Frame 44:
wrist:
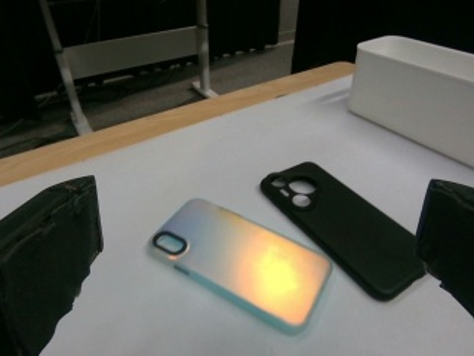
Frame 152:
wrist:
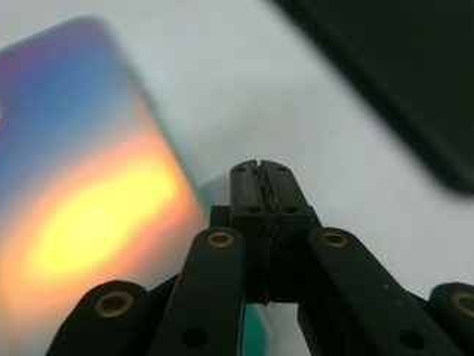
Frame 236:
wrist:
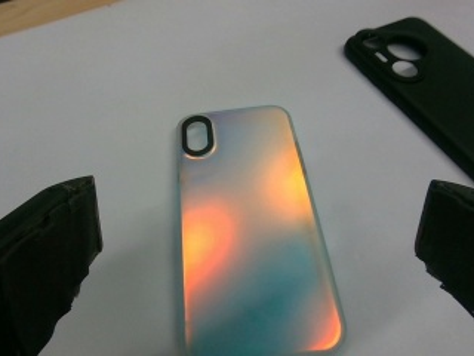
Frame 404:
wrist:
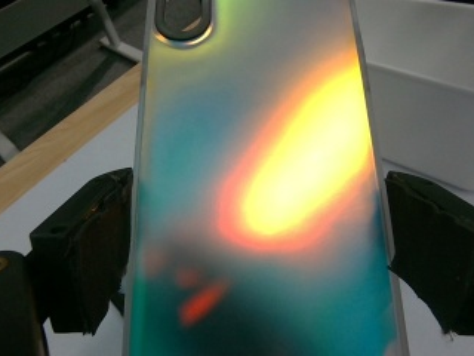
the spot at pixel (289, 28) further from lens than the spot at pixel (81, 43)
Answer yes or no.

No.

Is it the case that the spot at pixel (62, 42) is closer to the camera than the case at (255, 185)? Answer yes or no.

No.

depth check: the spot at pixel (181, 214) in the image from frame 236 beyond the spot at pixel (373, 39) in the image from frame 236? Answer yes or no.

No.

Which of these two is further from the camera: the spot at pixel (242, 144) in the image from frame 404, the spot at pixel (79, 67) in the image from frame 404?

spot at pixel (79, 67) in the image from frame 404

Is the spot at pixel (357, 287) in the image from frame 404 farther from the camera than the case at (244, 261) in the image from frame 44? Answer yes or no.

No.

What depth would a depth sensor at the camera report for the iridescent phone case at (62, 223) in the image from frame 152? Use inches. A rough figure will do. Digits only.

4

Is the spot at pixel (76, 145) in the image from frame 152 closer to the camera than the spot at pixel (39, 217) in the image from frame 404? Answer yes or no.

Yes.

